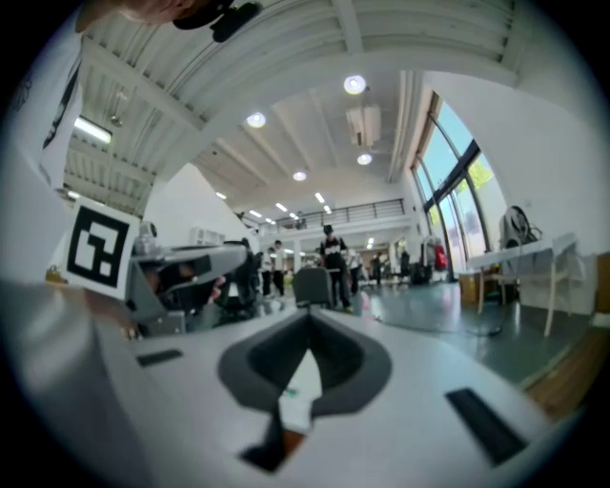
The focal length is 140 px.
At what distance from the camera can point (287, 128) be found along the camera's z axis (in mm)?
4591

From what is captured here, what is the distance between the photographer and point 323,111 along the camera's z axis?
13.036 feet

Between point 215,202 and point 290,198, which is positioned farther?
point 290,198

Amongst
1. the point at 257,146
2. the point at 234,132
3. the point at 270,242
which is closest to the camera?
the point at 234,132

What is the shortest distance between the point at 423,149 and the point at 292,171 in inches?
240.42

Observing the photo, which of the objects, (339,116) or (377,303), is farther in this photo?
(339,116)

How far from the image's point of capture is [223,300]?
146.3 cm

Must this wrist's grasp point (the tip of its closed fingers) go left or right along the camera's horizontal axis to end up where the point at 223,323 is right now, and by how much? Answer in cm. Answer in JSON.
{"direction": "left", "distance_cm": 118.8}

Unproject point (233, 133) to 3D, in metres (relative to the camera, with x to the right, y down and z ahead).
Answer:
(-3.084, -4.280, 4.615)

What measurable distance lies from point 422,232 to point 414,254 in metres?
1.293

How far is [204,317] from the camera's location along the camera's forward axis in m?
1.888

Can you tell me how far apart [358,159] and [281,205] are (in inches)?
187.95

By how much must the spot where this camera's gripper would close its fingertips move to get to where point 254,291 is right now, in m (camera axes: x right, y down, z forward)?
(-0.722, 0.623, 1.652)

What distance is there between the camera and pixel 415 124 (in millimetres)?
2890

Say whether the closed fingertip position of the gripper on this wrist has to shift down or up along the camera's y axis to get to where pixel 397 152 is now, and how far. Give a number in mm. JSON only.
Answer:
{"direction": "up", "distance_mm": 3240}

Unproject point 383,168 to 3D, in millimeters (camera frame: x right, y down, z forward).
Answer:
(3610, -3492, 6123)

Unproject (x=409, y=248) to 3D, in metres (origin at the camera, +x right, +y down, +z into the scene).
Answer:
(4.411, 0.374, 5.599)

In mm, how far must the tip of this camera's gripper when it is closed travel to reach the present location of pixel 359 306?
3084

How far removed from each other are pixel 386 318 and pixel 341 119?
238.72 inches

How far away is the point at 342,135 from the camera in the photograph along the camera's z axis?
498.1cm

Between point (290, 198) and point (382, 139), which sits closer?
point (382, 139)

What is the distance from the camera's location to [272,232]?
8.149 meters

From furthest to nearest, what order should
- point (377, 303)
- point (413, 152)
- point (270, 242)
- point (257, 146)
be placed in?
point (270, 242)
point (257, 146)
point (413, 152)
point (377, 303)

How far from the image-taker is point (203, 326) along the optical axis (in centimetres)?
156.2

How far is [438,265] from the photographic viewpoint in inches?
122.04

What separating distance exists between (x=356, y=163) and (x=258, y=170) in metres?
5.045

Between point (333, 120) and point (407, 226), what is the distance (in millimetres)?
5185
